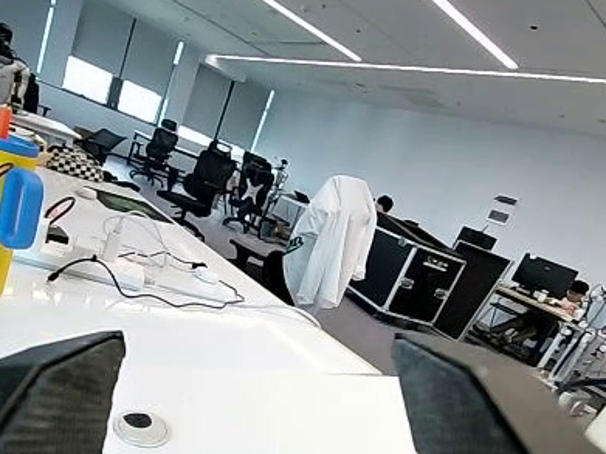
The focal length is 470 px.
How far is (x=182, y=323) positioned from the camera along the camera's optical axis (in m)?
0.759

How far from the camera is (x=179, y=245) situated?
1318mm

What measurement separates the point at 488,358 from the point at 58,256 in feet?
2.761

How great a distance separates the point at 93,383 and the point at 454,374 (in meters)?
0.062

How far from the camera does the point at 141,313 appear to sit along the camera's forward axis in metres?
0.731

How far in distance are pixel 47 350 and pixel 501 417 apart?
0.070m

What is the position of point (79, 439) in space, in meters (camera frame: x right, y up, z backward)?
(-0.038, -0.036, -0.072)

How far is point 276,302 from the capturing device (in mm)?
1106

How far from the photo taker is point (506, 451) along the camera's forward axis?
60 millimetres

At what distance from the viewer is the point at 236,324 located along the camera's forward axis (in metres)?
0.853

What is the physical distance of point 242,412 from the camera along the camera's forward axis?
0.540 metres

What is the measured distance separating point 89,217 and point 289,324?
64.6 cm

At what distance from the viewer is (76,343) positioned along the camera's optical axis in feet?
0.255

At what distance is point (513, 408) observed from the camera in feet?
0.210

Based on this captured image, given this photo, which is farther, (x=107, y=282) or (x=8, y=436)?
(x=107, y=282)

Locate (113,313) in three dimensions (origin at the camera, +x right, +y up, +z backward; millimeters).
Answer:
(-292, -131, -687)

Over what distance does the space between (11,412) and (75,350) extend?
18mm

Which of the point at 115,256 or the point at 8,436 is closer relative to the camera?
the point at 8,436

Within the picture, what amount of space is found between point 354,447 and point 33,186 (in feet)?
1.680

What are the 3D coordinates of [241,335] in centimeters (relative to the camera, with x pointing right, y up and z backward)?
(-10.9, -19.1, -80.5)
